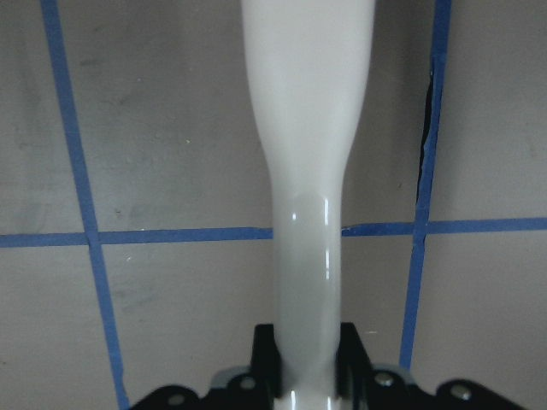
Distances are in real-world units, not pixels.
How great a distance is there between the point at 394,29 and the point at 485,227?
15.5 cm

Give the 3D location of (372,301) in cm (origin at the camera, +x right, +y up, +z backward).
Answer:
(7.3, -7.8, -30.9)

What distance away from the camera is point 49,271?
0.29 meters

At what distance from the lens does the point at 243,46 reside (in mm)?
245

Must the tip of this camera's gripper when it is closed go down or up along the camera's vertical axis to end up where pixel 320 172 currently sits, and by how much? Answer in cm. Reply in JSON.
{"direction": "up", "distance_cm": 7.0}

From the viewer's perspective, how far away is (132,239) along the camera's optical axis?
288mm

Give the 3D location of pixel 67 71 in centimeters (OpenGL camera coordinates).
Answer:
(-13.3, 8.3, -24.8)

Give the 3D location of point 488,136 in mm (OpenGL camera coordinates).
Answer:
(141, 44, -265)

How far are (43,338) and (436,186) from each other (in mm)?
326

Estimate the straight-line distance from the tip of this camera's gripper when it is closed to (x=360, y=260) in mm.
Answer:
147

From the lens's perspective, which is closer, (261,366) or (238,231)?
(261,366)

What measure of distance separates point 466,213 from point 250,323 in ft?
0.60

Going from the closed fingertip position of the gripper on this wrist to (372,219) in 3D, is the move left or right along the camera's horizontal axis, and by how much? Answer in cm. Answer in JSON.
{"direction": "right", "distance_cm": 5.7}

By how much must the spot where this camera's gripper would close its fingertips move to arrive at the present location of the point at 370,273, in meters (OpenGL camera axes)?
(0.059, 0.006, -0.141)

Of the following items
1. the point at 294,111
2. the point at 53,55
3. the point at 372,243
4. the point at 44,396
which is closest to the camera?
the point at 294,111

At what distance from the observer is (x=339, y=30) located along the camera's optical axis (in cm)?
11.8

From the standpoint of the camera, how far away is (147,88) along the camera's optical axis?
25.2 centimetres

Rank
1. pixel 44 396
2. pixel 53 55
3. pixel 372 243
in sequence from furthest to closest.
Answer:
pixel 44 396 → pixel 372 243 → pixel 53 55

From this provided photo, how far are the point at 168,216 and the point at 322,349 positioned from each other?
18.0 cm

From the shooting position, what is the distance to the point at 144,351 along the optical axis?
1.055 feet

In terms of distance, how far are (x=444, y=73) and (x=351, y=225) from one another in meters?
0.12

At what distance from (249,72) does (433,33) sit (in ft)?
0.55

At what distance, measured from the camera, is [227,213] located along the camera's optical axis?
0.925 feet

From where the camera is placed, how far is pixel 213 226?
0.28 m

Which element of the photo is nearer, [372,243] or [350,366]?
[350,366]

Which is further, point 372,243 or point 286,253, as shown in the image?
point 372,243

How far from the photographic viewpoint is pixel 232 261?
0.29m
